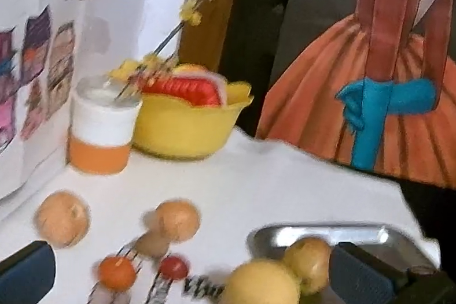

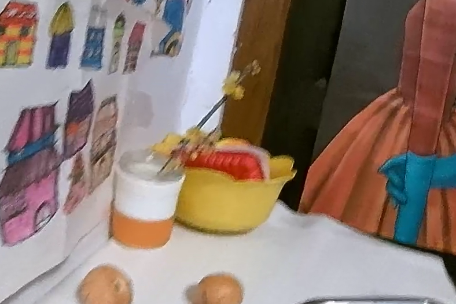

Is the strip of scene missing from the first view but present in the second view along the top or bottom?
top

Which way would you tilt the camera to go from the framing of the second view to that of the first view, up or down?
down

